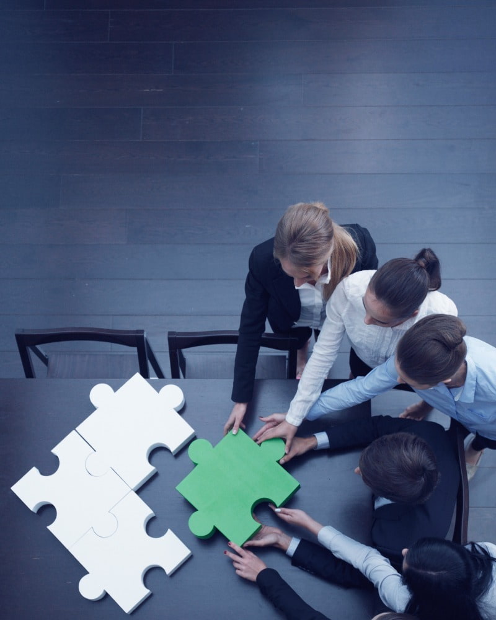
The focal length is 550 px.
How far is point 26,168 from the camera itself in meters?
3.26

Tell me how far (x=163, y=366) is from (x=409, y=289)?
168 cm

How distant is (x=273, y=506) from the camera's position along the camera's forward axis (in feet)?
5.76

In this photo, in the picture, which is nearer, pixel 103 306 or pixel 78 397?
pixel 78 397

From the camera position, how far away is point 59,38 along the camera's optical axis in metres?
3.44

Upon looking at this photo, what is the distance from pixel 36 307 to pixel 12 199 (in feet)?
2.23

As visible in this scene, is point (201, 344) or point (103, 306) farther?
point (103, 306)

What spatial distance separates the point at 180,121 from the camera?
3.31 meters

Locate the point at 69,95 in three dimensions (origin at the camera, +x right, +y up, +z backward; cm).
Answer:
(-109, 131, -337)

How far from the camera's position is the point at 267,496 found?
5.70 ft

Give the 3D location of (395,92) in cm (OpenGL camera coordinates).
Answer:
(89, 130, -330)

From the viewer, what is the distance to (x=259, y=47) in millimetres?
3383

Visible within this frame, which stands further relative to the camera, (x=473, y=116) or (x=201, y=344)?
(x=473, y=116)

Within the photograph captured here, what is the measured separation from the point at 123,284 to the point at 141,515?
161 centimetres

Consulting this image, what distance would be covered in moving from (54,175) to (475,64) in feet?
8.55

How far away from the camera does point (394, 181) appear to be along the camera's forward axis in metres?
3.18

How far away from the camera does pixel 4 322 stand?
10.0 ft

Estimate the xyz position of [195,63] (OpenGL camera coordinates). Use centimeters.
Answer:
(-32, 151, -338)

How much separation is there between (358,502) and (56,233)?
7.48ft

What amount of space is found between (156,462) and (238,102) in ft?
7.61

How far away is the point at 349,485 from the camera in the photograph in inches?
70.6
